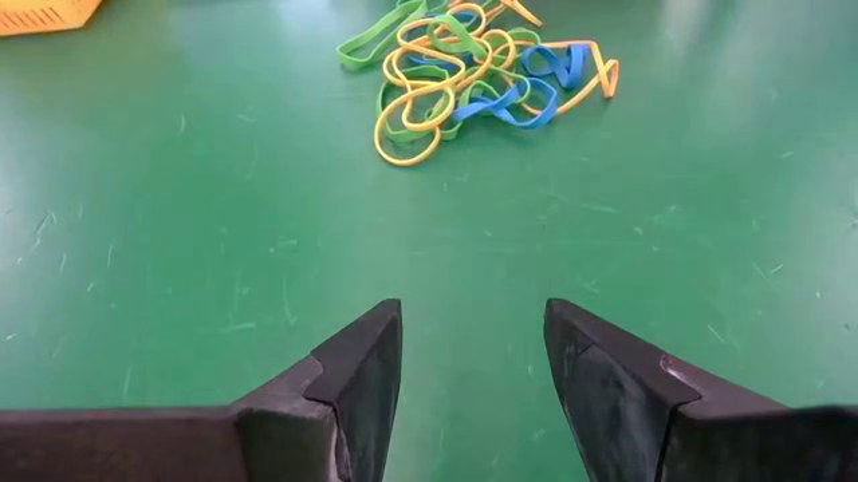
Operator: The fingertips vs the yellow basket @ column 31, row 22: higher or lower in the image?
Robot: The fingertips are lower in the image.
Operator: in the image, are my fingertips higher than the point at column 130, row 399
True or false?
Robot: True.
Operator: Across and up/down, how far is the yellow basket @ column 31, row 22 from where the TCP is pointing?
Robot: About 31.3 centimeters to the left and 10.3 centimeters up.
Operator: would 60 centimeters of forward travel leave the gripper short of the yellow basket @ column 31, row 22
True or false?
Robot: false
